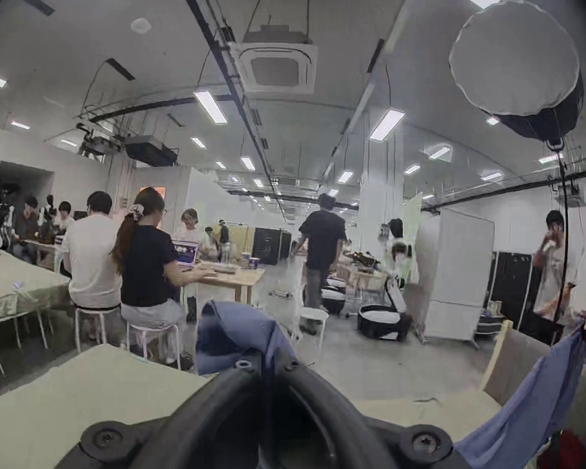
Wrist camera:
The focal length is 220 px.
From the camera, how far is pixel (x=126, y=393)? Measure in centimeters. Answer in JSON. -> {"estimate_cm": 46.6}
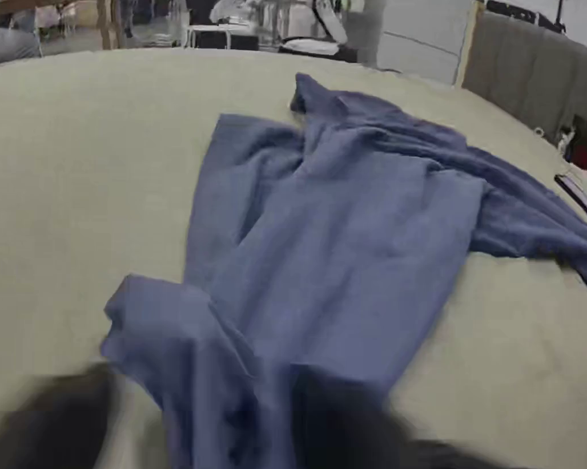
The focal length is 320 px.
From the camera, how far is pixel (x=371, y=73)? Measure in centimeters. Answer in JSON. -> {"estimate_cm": 92.2}
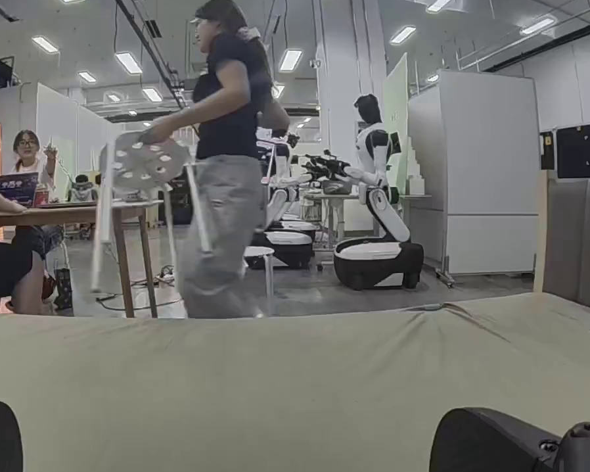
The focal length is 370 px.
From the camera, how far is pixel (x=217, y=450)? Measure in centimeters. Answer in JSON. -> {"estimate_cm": 40.5}
